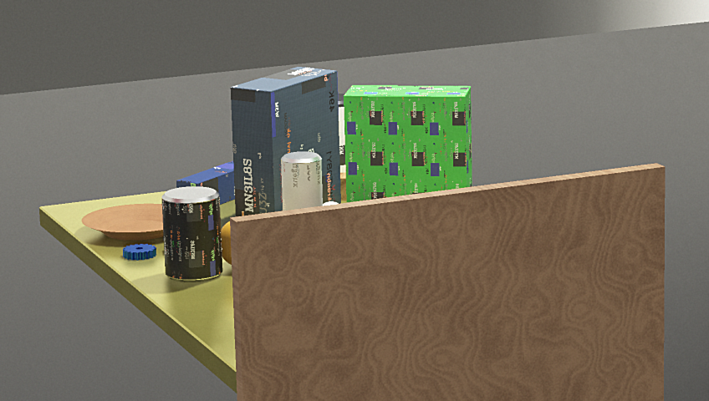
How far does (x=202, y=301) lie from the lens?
2959 millimetres

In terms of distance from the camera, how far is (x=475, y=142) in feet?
22.953

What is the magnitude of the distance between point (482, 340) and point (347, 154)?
1.504 ft

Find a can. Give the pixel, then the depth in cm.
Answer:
(191, 234), 302.2 cm

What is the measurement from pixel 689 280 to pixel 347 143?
8.424 ft

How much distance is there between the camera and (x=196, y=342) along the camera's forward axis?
2818 mm

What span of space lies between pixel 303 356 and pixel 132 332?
2.639m

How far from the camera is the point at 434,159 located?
310.1cm

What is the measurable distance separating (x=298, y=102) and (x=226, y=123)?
4.097 meters

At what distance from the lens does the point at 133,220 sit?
333.8 centimetres

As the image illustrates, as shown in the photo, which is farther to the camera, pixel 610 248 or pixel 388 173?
pixel 388 173

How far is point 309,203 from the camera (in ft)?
10.236

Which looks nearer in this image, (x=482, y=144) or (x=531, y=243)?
(x=531, y=243)

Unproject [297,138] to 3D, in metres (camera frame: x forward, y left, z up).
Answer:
(3.267, 0.079, 0.086)

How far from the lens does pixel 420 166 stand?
10.190 feet

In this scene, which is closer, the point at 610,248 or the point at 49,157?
the point at 610,248

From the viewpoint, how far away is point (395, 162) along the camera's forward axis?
10.202ft

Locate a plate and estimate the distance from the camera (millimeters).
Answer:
[128,221], 3333 millimeters

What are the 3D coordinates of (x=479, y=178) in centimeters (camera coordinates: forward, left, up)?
(656.4, -34.5, 6.1)
